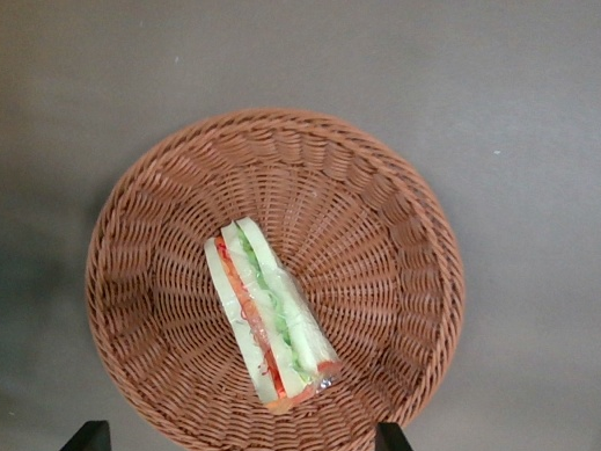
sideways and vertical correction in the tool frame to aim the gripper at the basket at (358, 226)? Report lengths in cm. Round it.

Move the gripper 8 centimeters right and 6 centimeters up.

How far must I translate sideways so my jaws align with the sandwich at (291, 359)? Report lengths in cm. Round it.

Probably 2 centimeters right.

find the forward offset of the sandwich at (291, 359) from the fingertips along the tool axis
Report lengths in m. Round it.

Roughly 0.13 meters.

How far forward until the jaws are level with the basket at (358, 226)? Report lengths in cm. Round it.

Still 22 centimeters.

